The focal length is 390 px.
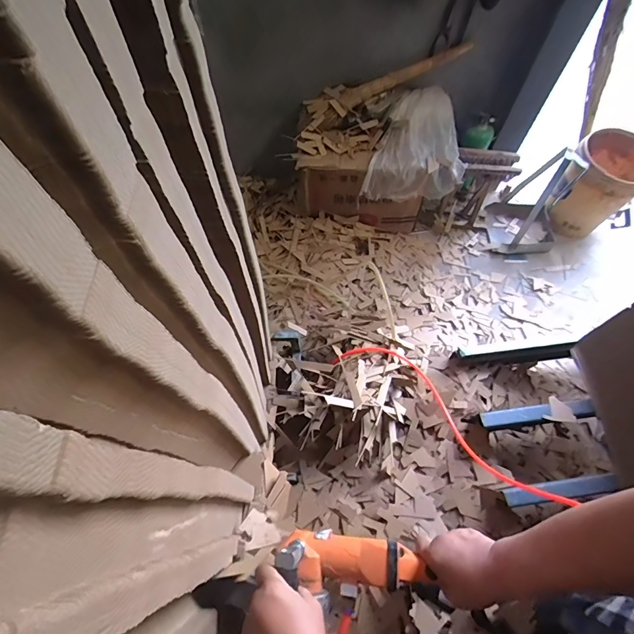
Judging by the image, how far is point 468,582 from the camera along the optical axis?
0.440 meters

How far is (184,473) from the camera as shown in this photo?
37.3 cm

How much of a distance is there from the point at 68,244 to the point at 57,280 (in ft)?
0.078

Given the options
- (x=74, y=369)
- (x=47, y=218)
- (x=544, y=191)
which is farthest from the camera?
(x=544, y=191)

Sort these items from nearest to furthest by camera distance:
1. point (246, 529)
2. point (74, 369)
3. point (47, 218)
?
point (47, 218) < point (74, 369) < point (246, 529)

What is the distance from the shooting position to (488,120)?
1.646m

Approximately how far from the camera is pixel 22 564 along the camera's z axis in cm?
20.0

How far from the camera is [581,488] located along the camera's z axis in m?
1.205

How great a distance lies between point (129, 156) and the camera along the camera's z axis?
0.901 ft

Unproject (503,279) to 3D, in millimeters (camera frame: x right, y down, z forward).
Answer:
(872, -174, 1804)

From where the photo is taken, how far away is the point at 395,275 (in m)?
1.773

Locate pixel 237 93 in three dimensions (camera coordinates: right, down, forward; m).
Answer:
(-0.320, -0.902, 1.560)

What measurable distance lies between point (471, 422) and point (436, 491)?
10.31 inches

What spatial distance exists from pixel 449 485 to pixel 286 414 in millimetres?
580

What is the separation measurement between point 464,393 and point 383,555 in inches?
38.41

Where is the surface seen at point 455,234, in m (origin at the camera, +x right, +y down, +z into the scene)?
(0.673, -0.398, 1.876)

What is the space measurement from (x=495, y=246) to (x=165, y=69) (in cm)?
181.3

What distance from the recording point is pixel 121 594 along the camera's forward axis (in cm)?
26.3

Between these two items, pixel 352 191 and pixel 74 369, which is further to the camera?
pixel 352 191

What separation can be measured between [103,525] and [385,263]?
162.7 centimetres

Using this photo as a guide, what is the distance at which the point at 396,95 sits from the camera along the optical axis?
4.925 feet

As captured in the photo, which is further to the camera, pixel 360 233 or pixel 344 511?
pixel 360 233

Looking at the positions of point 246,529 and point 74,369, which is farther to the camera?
point 246,529
